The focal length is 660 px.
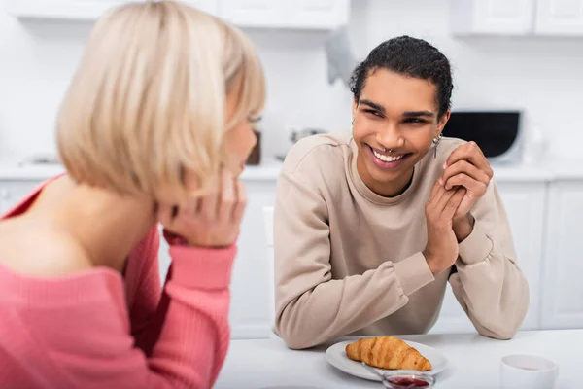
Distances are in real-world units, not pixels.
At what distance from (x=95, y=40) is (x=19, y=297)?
1.03 feet

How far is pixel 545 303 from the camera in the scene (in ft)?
10.4

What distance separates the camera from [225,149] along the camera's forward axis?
0.87 m

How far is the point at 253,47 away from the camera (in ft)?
2.91

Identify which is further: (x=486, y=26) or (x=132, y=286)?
(x=486, y=26)

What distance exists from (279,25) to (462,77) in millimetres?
1107

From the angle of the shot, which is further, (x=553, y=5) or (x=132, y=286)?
(x=553, y=5)

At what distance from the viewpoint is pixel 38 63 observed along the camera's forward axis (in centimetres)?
324

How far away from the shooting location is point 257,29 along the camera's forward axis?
3303 millimetres

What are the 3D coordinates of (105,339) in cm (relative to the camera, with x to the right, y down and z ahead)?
(-22, 17, 77)

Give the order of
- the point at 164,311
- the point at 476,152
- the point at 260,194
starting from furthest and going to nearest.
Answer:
the point at 260,194, the point at 476,152, the point at 164,311

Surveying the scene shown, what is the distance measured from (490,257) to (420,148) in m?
0.28

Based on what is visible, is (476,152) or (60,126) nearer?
(60,126)

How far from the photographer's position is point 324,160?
152cm

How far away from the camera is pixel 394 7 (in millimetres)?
3408

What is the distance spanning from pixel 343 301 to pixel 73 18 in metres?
2.21

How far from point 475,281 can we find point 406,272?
7.6 inches

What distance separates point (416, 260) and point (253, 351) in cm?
38

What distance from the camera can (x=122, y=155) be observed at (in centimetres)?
79

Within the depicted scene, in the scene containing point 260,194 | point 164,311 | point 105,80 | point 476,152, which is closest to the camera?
point 105,80

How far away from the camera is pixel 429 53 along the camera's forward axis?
143 cm

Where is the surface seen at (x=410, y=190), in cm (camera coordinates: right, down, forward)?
(27, -1, 153)

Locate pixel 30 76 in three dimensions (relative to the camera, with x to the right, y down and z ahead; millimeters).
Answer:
(-1277, -578, 3240)
